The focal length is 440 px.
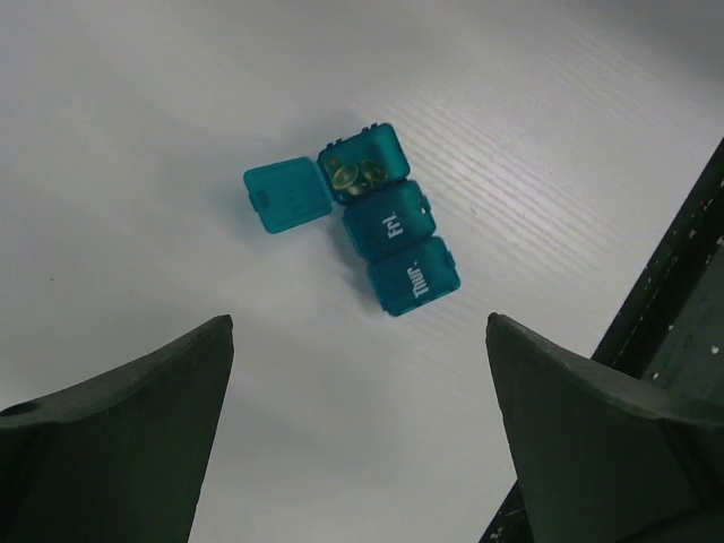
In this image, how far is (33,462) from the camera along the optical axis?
60mm

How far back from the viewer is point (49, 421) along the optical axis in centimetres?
6.7

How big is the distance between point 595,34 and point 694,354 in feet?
0.61

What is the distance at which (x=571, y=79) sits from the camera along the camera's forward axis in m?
0.23

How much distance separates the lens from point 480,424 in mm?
242

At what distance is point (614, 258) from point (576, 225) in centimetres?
2.9

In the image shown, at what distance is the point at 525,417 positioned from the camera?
0.373 feet

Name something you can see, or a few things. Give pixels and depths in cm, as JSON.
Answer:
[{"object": "teal containers", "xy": [391, 235], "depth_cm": 20.8}, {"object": "white tabletop", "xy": [170, 91], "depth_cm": 21.7}]

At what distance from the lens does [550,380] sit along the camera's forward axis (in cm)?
9.8

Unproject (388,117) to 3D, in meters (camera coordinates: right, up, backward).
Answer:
(0.012, 0.081, -0.227)

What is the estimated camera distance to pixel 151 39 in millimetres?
215

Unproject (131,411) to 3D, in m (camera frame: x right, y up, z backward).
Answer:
(-0.045, -0.026, -0.085)

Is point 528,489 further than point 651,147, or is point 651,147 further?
point 651,147

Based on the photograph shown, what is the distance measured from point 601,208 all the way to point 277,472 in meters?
0.23

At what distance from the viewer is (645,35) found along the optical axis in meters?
0.24

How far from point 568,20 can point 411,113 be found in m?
0.10

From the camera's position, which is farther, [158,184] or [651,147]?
[651,147]

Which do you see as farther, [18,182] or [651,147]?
[651,147]
